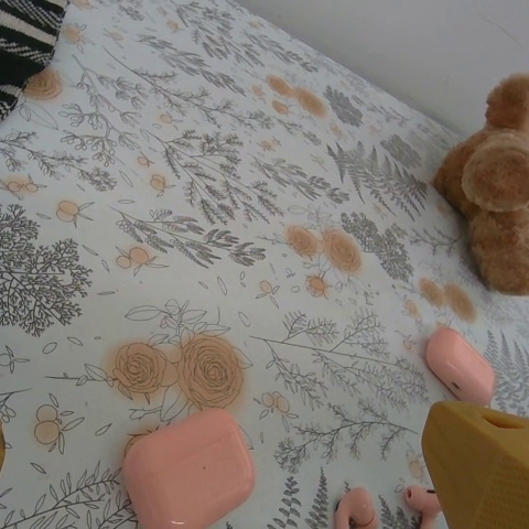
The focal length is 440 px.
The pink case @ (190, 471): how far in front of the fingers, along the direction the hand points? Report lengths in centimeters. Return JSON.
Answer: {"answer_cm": 6}
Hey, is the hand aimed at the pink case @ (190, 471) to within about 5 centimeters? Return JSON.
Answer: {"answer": false}
